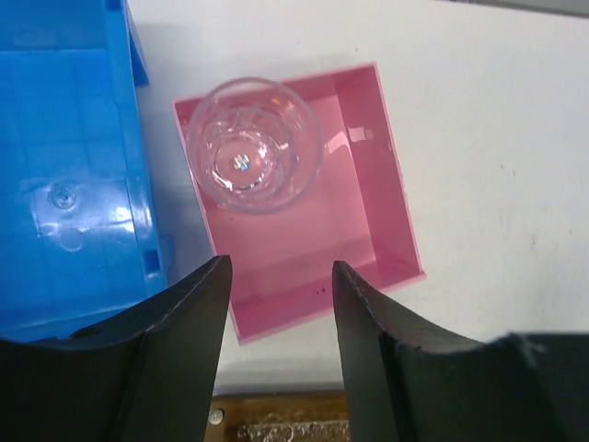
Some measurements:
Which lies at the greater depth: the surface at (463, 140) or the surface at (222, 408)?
surface at (463, 140)

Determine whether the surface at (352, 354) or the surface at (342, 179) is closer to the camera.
surface at (352, 354)

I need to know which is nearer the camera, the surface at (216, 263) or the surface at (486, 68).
surface at (216, 263)

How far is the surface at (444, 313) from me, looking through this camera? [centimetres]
37.0

